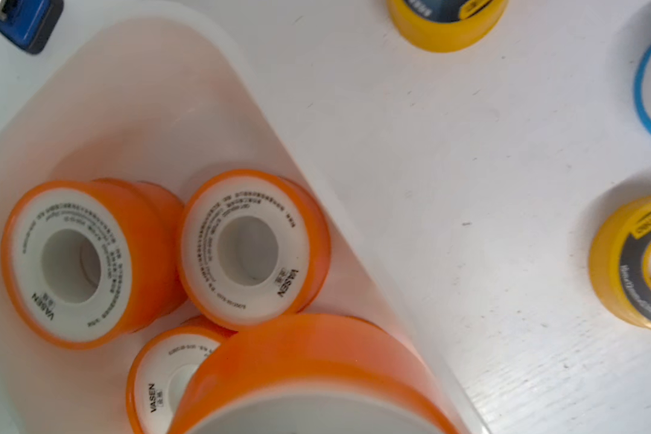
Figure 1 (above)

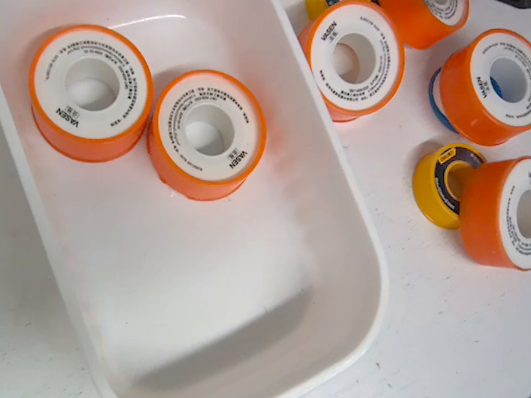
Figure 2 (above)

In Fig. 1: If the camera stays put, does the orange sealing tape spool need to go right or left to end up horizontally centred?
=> Right.
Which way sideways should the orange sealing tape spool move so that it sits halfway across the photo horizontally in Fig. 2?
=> Right.
